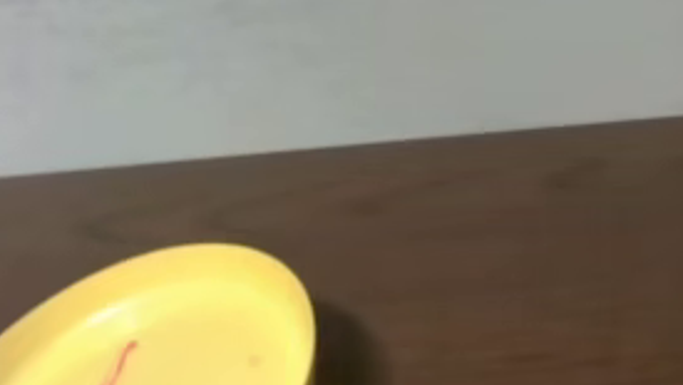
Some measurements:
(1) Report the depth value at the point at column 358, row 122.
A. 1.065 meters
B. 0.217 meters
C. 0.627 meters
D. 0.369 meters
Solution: C
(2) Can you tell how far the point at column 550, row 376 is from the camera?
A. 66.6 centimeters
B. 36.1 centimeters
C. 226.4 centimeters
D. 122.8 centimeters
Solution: B
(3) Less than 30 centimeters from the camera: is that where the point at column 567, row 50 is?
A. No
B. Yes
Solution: A
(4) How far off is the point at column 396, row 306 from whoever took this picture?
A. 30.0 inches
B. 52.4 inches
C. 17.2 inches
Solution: C
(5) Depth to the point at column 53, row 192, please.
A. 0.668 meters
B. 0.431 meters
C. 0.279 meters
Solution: A
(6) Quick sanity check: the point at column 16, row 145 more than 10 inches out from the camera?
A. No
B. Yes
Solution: B
